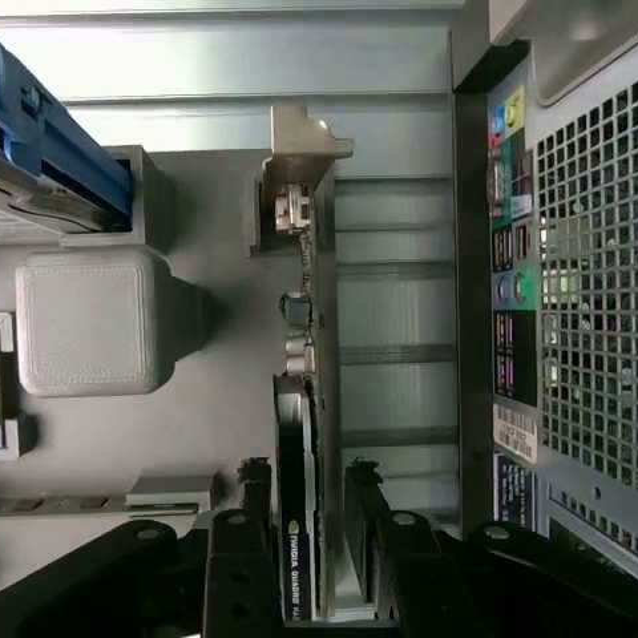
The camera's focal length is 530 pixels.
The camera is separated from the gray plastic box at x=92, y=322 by 10.1 cm.
